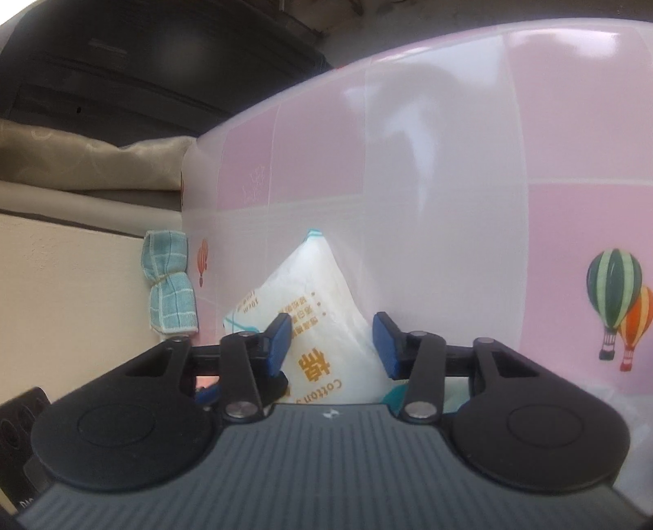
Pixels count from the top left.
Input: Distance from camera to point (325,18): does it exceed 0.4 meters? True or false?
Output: true
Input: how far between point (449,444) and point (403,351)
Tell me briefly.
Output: Roughly 0.046 meters in a straight line.
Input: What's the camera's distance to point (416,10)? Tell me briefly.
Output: Maybe 0.656 meters.
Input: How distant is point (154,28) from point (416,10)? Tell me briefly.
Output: Straight line: 0.719 meters.
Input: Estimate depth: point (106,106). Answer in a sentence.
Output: The camera is 0.339 meters from point (106,106).
